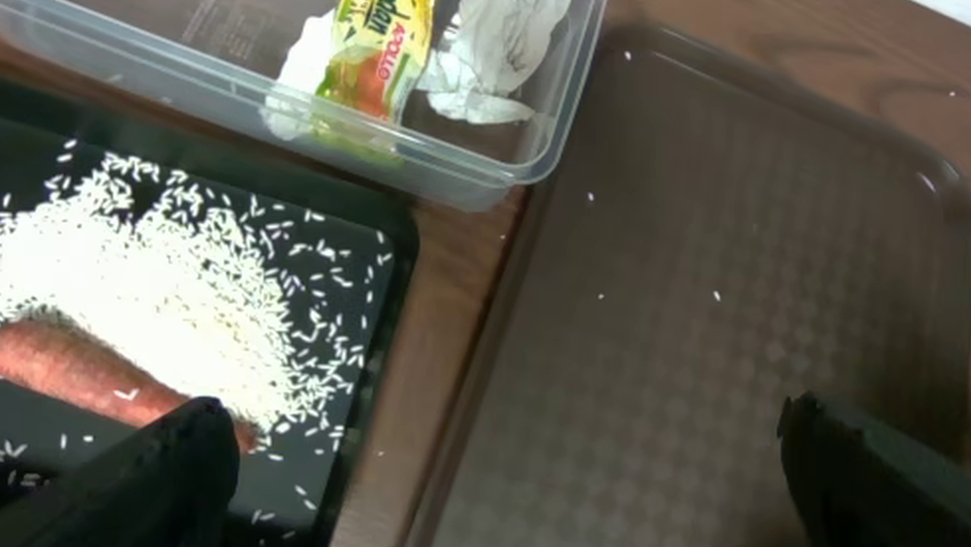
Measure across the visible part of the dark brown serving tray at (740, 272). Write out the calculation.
Physical span ≈ 30.7 cm
Opposite edges: (504, 280), (958, 445)
Span in pixels = sqrt((958 - 504)^2 + (445 - 280)^2) = 483 px
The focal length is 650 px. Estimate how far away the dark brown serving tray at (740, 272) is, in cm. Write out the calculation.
Distance from the camera = focal length * physical span / span in pixels = 650 * 30.7 / 483 = 41.3 cm
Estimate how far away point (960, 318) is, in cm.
42.8
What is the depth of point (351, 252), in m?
0.361
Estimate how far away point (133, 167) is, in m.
0.350
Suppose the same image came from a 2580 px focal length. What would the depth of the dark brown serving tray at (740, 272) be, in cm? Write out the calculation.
Distance from the camera = focal length * physical span / span in pixels = 2580 * 30.7 / 483 = 164.0 cm
